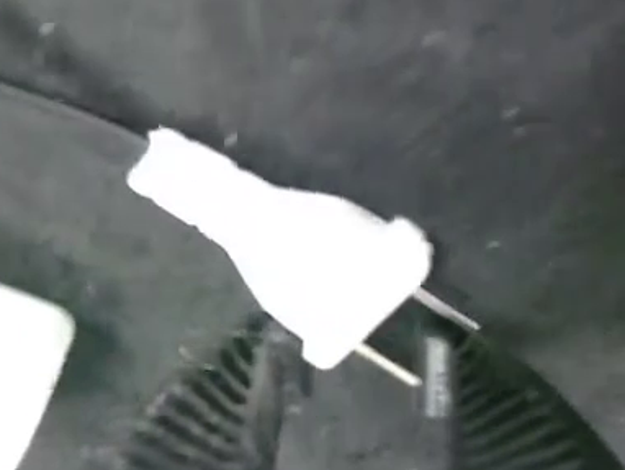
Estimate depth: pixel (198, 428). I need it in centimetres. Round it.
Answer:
10 cm.
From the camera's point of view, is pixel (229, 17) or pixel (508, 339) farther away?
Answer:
Pixel (508, 339).
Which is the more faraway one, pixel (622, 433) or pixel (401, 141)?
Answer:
Pixel (622, 433).
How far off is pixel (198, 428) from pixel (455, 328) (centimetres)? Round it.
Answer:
4 cm.
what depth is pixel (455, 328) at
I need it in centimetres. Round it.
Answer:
11 cm.
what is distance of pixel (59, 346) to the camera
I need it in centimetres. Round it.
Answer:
13 cm.
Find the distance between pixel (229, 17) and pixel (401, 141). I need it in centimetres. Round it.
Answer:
3 cm.
